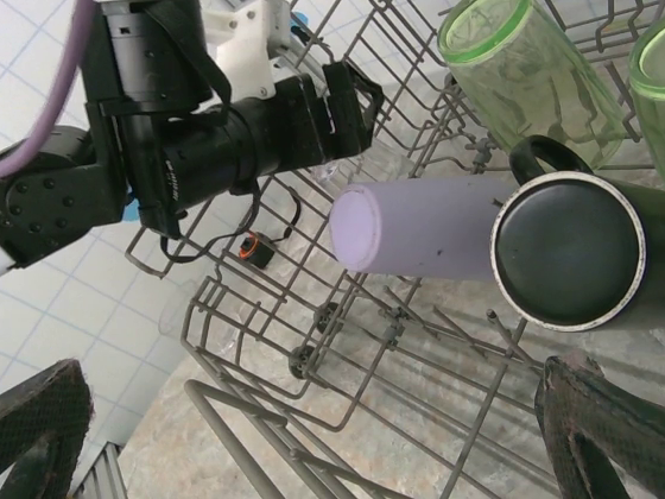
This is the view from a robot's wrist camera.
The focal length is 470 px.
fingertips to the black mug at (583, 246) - 18.5 cm.
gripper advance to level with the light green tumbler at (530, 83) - 22.2 cm.
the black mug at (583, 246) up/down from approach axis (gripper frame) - Down by 3.8 cm.
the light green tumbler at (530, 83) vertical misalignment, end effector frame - Up by 2.1 cm.
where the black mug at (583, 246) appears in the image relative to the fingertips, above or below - Above.
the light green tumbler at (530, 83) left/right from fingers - Right by 13.6 cm.
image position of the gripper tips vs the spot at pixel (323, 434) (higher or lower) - Higher.
